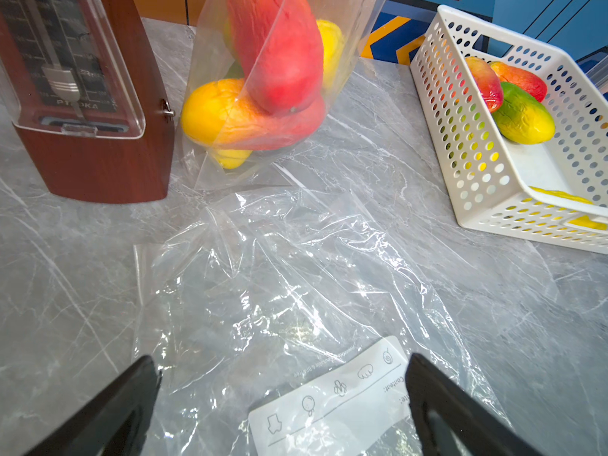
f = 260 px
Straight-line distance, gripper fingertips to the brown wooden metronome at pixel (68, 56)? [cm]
Approx. 19.0 centimeters
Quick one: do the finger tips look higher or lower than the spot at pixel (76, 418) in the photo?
Higher
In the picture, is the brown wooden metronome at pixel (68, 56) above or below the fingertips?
Above
